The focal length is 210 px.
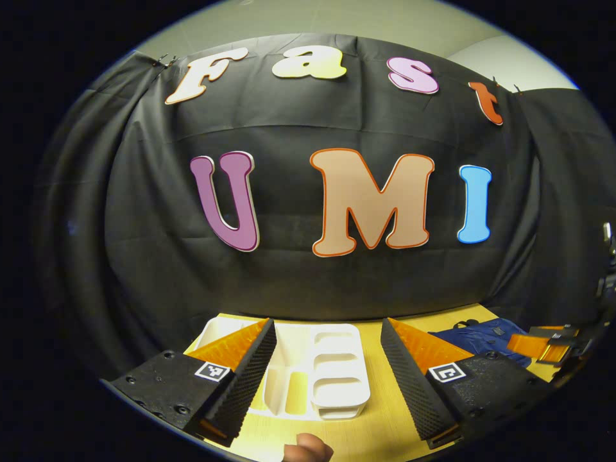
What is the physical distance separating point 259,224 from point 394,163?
421 millimetres

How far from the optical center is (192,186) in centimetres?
58.0

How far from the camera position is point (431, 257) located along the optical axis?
55.5cm

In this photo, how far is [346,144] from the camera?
504mm

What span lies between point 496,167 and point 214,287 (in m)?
1.12

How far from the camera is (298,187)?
0.53 m

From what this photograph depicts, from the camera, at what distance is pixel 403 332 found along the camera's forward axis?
0.375ft

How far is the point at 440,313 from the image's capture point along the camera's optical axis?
0.67 meters

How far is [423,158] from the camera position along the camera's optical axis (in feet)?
1.59

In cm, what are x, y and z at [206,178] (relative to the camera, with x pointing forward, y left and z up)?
(54.8, 30.7, 17.7)

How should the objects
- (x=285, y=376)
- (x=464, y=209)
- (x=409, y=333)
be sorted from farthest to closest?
(x=464, y=209), (x=285, y=376), (x=409, y=333)

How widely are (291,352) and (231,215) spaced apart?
44.1 cm

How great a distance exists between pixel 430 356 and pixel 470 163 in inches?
26.85

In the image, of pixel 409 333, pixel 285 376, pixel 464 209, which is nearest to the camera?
pixel 409 333

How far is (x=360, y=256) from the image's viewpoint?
56.8 cm

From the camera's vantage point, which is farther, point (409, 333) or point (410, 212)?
point (410, 212)

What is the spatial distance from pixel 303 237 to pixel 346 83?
559 millimetres

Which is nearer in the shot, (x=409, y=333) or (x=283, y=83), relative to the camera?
(x=409, y=333)

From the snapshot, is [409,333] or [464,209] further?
[464,209]

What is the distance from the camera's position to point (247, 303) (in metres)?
0.67

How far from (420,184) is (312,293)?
1.631 ft

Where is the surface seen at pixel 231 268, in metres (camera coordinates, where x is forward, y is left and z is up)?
(0.630, 0.253, -0.137)

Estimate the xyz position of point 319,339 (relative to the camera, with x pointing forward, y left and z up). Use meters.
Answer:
(0.403, -0.019, -0.276)
